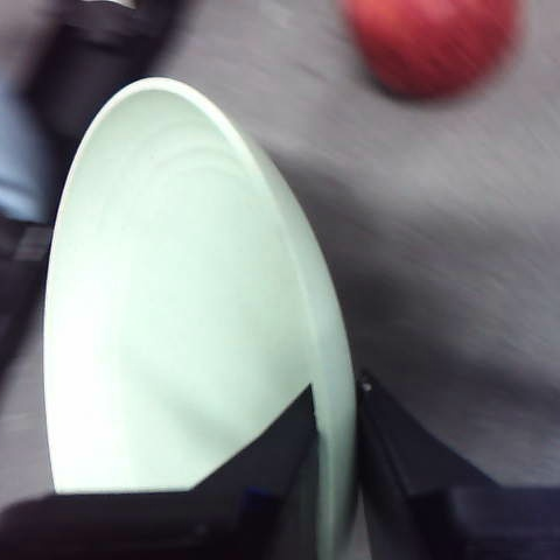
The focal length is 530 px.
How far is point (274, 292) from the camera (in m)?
0.158
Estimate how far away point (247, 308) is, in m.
0.170
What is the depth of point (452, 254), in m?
0.221
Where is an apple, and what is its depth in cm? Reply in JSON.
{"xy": [425, 47], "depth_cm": 20.6}
